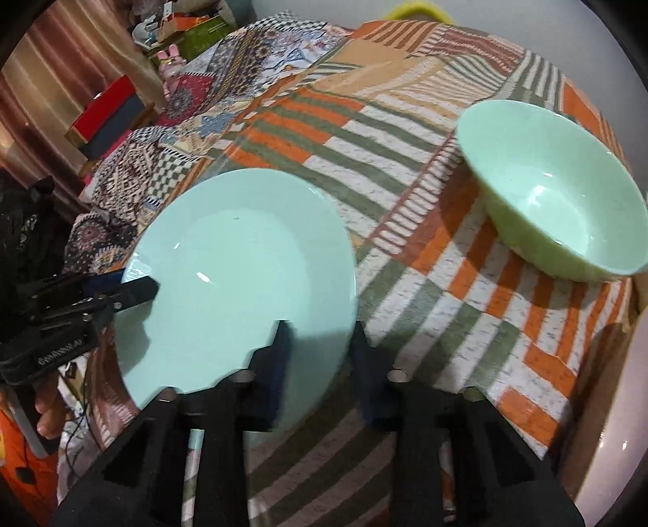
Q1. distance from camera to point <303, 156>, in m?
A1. 0.175 m

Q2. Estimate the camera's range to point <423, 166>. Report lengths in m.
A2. 0.151 m

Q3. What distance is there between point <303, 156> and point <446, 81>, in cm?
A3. 21.9 cm

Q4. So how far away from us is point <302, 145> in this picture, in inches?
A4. 7.0 in

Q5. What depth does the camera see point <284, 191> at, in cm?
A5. 14.5 cm

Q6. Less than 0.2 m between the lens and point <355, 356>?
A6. Yes

